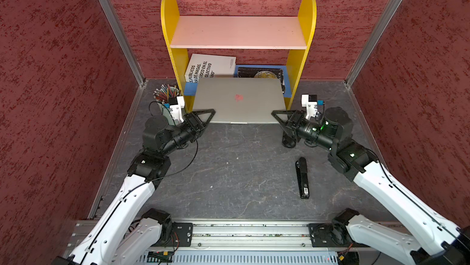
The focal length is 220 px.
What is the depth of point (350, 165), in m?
0.514
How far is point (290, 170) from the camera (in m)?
0.909
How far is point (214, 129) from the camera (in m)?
1.021
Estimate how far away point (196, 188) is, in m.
0.862
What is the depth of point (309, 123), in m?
0.620
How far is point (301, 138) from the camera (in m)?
0.657
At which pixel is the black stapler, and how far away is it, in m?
(304, 191), 0.821 m
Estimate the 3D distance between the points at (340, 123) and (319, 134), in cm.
9.1
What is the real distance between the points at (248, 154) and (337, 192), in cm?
37.6
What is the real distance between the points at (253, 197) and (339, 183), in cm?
35.2
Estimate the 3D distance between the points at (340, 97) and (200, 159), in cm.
79.9
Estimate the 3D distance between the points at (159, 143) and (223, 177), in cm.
42.9
